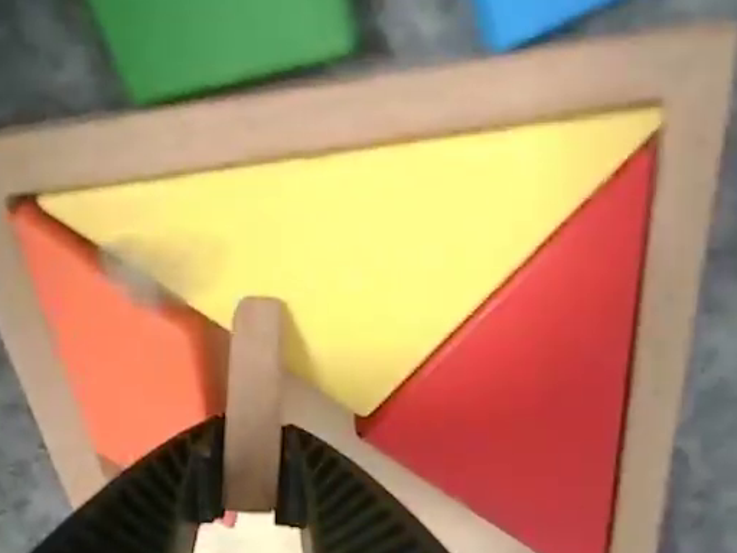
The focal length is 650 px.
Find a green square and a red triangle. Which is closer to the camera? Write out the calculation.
Green square: pixel (224, 35), depth ≈ 9.7 cm
Red triangle: pixel (541, 381), depth ≈ 12.2 cm
Compare the depths: 9.7 < 12.2
Closer: green square
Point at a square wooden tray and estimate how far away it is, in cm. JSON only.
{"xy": [296, 114], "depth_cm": 10.4}
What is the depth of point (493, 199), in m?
0.108
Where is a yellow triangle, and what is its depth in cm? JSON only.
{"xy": [397, 237], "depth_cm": 11.1}
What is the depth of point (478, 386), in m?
0.123
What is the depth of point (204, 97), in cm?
10.7
